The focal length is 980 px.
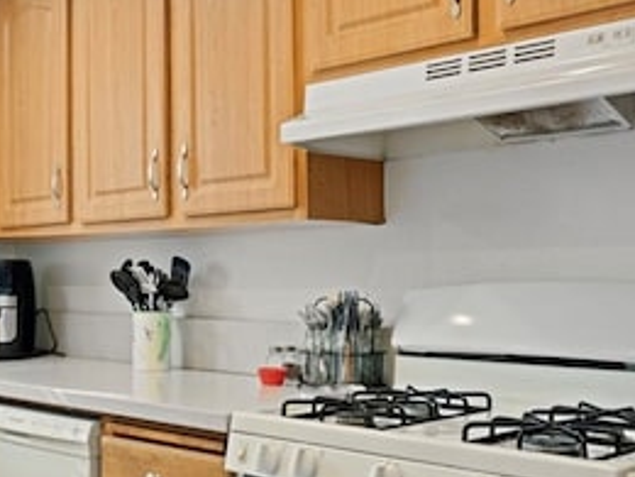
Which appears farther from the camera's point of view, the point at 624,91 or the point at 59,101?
the point at 59,101

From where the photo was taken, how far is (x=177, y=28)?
8.45 feet

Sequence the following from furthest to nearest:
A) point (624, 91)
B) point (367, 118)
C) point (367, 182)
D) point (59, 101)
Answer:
point (59, 101) > point (367, 182) > point (367, 118) > point (624, 91)

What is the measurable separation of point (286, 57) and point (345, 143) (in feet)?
0.85

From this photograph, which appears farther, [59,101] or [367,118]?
[59,101]

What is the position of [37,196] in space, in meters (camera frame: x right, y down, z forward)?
(-0.86, -0.13, 2.96)

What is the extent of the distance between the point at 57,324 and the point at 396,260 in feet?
4.59

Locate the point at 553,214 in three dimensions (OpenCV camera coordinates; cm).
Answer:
(50, -5, 223)

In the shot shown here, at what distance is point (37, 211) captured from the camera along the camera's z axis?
9.72ft

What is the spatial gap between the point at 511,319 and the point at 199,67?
0.99 metres

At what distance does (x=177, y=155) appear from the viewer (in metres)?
2.56

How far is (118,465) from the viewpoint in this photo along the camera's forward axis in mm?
2151

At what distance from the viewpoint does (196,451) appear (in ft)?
6.59

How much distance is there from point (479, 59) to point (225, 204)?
2.55 ft

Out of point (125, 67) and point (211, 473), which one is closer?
point (211, 473)

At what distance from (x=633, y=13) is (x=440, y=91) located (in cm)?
35

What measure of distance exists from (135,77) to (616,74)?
138 cm

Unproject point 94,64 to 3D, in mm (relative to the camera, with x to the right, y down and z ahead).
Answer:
(-645, -501, 2801)

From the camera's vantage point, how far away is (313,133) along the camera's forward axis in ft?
6.93

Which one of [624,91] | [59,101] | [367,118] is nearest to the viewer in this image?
[624,91]

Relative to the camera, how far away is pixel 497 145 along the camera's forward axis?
2293 mm

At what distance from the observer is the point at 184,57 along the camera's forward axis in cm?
256

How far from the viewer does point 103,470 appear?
219 centimetres
